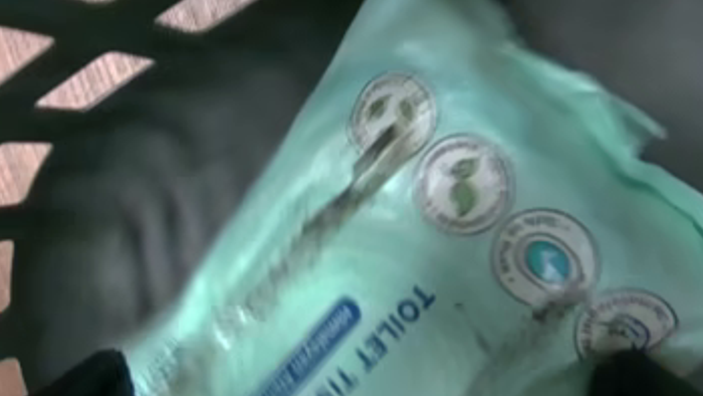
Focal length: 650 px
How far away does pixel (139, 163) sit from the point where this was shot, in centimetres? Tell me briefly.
Around 15.1 cm.
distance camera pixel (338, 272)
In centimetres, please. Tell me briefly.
10.4 cm from the camera.
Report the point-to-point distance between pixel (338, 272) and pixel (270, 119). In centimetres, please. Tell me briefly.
It's about 4.9 cm.
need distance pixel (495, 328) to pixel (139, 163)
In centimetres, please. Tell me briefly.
~9.3 cm
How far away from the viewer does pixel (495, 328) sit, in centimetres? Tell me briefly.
I'd estimate 9.6 cm.
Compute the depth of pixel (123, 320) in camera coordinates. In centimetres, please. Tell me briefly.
I'd estimate 16.0 cm.
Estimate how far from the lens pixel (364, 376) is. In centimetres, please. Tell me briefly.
About 10.5 cm.
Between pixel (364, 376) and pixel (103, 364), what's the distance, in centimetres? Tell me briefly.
They're about 3.9 cm apart.
